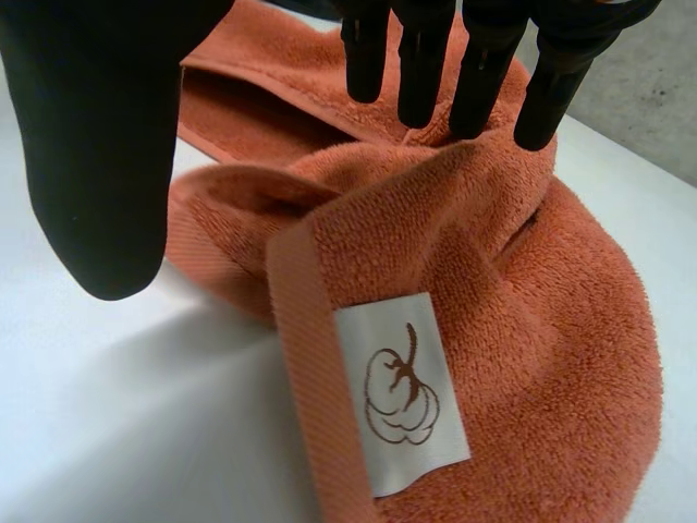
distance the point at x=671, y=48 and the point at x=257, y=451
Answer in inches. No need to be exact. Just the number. 27
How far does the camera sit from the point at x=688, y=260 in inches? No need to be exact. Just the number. 14
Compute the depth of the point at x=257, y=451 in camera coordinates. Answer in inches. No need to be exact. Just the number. 5
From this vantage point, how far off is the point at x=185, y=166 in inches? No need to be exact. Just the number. 9
